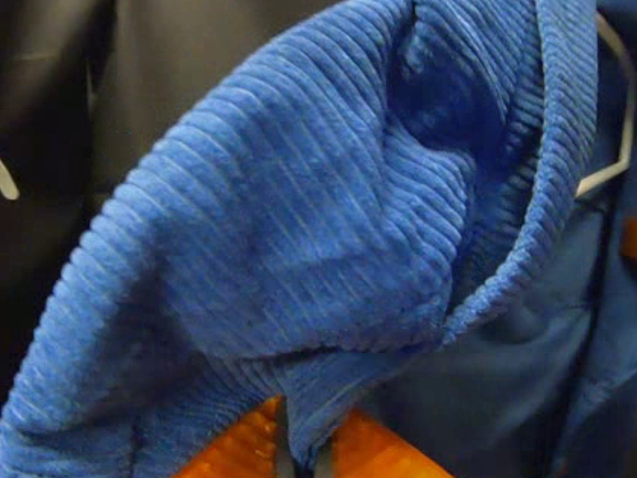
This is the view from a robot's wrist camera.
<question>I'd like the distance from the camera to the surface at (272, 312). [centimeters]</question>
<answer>11.1cm</answer>
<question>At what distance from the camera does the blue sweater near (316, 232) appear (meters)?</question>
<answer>0.103m</answer>
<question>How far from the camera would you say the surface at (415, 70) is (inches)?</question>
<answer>4.1in</answer>
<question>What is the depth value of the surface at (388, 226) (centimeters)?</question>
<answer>10.5cm</answer>
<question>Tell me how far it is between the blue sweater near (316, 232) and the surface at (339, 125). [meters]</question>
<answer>0.026m</answer>
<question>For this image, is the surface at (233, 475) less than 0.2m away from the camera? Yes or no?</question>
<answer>yes</answer>
